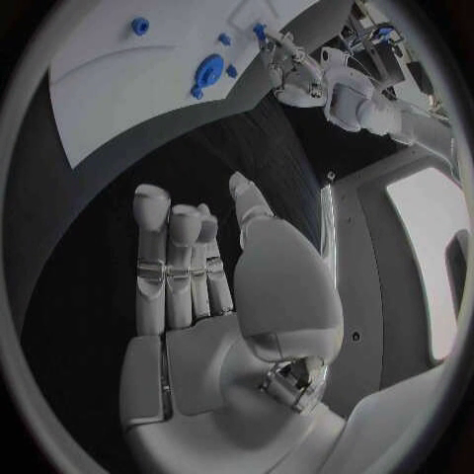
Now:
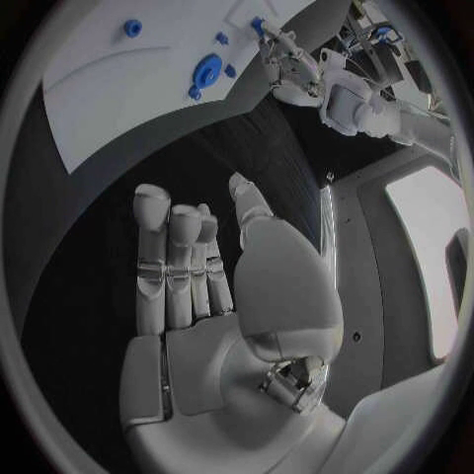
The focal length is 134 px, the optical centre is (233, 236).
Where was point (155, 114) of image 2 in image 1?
[156, 112]
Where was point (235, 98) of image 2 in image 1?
[236, 97]
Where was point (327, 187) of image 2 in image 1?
[328, 186]
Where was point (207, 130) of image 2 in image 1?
[208, 129]
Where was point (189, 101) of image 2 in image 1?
[190, 100]
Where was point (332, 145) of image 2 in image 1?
[333, 145]
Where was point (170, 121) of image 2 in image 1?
[171, 120]
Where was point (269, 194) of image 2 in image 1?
[269, 193]
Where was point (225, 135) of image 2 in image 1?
[226, 134]
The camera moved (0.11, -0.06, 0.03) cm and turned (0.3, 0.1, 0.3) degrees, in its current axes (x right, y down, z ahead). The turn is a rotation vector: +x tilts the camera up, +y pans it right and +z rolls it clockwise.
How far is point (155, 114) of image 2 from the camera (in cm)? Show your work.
In image 1: (156, 112)
Lens distortion: too large to triangulate
Estimated depth ≈ 16.4 cm
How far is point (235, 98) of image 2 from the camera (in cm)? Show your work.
In image 1: (236, 97)
Lens distortion: small
With the camera's turn undone = (236, 97) rotated by (-0.3, -0.1, -0.3) degrees = (235, 98)
Shift in x = 235 - 235 = 0 px, too small to triangulate
Estimated depth ≈ 36.7 cm
